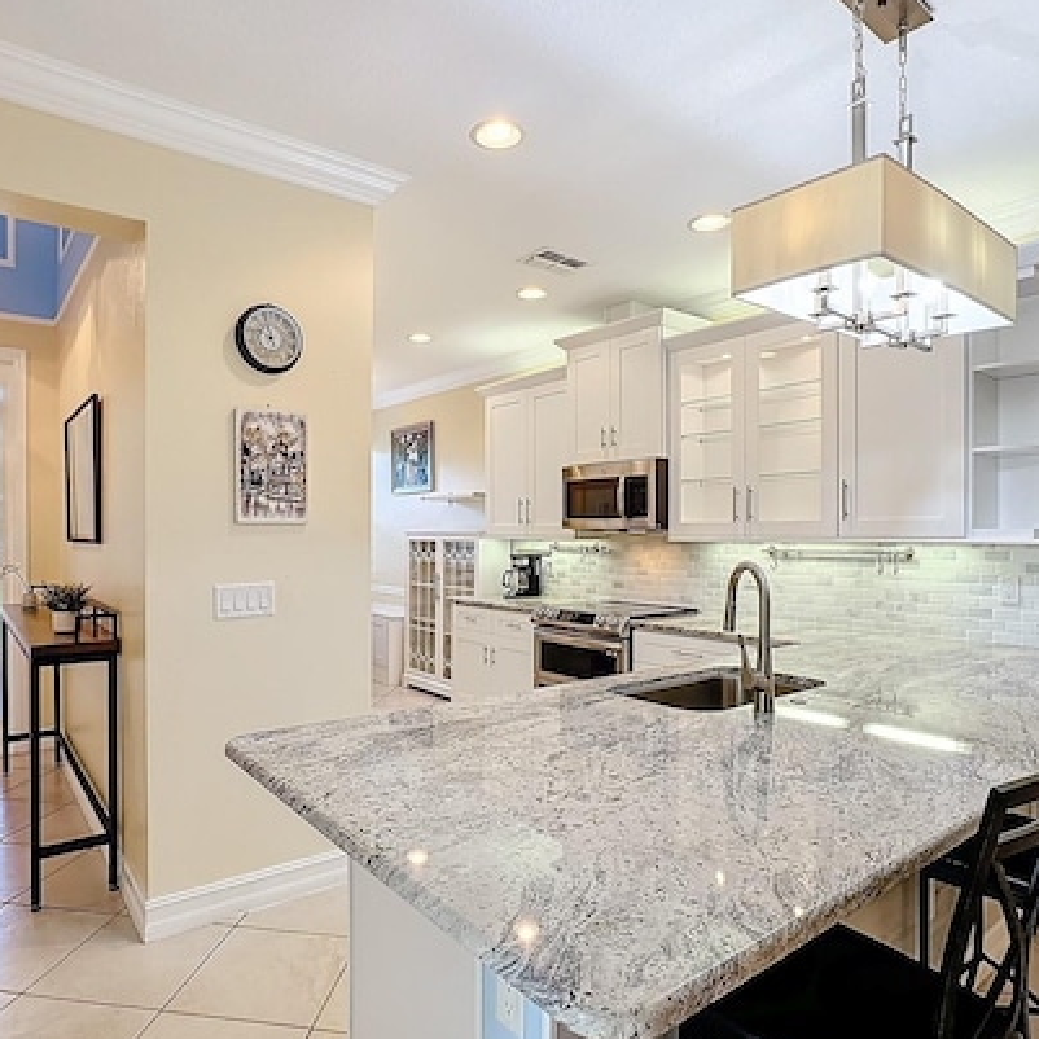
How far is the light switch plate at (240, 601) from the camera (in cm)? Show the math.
Edge pixels: (212, 603), (275, 599)
Physical size ≈ 21.5 cm
Size in the image = √((275 - 212)² + (603 - 599)²) = 63 px
Focal length ≈ 780 px
Depth = focal length · physical size / size in the image = 780 · 21.5 / 63 = 266.2 cm
